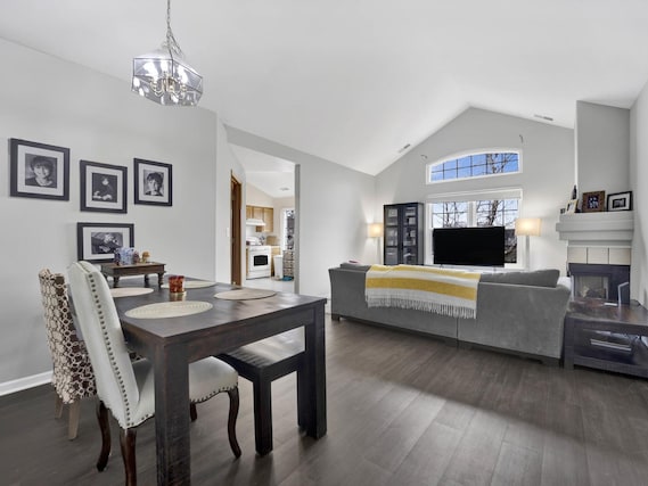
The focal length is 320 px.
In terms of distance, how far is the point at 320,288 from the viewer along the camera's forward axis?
228 inches

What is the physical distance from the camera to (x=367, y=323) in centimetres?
384

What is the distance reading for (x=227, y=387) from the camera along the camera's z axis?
159 centimetres

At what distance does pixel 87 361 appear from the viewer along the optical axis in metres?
1.66

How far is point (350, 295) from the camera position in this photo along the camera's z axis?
389 centimetres

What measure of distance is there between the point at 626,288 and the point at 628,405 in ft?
5.84

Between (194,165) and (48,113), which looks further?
(194,165)

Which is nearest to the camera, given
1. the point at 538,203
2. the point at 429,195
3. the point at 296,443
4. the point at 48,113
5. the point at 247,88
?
the point at 296,443

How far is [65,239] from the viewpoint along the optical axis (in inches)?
104

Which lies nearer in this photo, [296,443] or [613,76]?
[296,443]

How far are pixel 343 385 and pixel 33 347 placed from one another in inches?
95.3

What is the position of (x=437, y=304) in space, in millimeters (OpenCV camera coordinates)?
(1117, 602, 3116)

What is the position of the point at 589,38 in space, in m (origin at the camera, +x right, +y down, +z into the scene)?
(2.11, -1.63, 2.51)

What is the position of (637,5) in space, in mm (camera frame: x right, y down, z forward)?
(2040, -1548, 2055)

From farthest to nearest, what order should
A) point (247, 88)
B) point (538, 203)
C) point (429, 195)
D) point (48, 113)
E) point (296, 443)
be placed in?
point (429, 195) → point (538, 203) → point (247, 88) → point (48, 113) → point (296, 443)

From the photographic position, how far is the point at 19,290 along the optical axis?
244cm

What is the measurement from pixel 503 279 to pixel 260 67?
124 inches

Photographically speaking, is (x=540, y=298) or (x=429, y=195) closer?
(x=540, y=298)

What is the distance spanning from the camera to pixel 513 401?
2.14 meters

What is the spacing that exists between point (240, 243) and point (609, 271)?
4.99 metres

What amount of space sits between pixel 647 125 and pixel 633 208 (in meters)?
0.86

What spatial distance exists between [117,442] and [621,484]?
8.17 ft

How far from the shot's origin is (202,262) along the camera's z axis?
3632 mm
